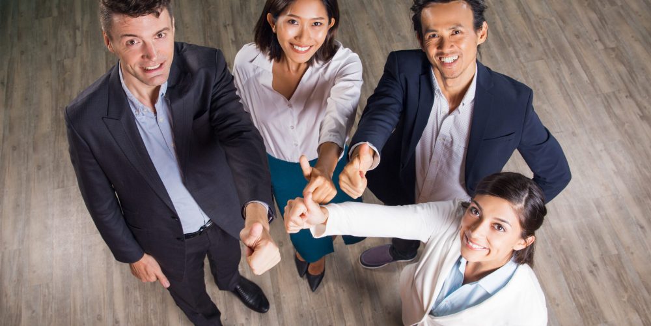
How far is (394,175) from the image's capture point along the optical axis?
7.41 feet

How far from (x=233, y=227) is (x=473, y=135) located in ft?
3.23

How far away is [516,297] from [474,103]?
67cm

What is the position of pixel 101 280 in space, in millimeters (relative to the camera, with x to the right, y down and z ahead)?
(-1194, 624, 3037)

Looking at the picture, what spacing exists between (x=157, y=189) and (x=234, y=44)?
7.43 ft

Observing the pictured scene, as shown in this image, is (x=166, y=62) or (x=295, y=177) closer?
(x=166, y=62)

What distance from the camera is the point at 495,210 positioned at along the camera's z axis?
1.81 metres

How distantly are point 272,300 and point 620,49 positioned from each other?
2841mm

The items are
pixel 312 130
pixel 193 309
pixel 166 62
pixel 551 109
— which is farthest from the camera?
pixel 551 109

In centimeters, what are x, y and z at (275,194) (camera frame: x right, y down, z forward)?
(-23, 14, 261)

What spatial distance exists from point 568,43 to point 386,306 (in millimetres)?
2263

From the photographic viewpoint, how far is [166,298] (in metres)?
2.98

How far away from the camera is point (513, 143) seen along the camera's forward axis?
1.96 meters

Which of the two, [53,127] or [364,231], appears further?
[53,127]

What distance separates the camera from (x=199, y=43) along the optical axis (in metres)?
3.99

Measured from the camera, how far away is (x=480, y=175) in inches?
79.7

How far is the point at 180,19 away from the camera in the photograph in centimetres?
412

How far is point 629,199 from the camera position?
3.20m

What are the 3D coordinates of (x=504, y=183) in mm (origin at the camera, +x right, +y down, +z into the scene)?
(572, 65, 1812)

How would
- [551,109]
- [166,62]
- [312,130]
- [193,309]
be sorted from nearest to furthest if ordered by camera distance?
[166,62], [312,130], [193,309], [551,109]

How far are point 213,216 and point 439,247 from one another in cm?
83

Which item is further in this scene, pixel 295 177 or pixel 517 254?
pixel 295 177

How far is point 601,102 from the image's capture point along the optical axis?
3.59m
